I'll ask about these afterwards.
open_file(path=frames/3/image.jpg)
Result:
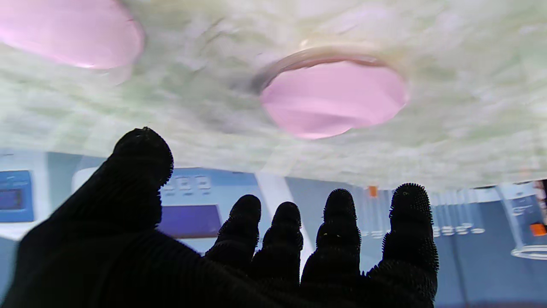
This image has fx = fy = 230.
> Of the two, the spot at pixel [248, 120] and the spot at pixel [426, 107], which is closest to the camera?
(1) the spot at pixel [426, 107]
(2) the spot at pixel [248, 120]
1
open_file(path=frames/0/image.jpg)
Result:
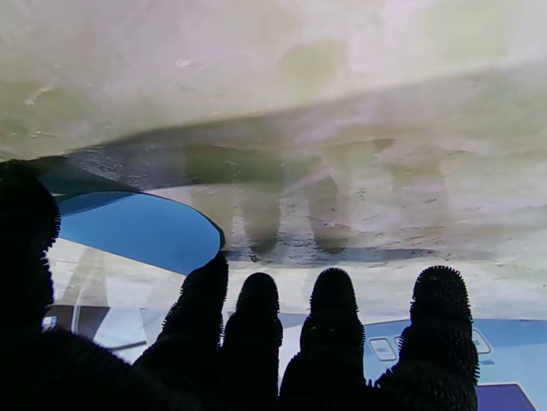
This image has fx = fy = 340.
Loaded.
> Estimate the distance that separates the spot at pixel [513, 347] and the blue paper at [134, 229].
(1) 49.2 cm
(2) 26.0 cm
1
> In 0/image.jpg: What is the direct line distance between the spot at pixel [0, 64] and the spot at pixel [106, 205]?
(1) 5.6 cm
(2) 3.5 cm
1
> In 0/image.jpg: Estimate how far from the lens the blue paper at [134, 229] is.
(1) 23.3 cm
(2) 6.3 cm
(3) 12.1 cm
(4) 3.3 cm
3
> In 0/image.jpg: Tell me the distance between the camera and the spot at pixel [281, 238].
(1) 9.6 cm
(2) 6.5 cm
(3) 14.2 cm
3
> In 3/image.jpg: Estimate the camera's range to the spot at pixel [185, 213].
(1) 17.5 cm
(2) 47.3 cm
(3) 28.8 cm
2
